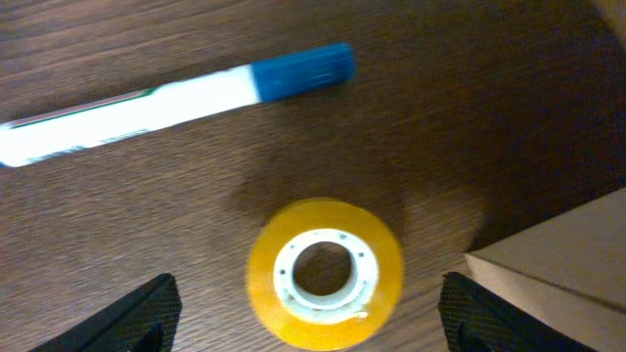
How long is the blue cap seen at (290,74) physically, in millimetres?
39

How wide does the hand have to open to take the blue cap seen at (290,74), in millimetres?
15

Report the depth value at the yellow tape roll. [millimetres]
113

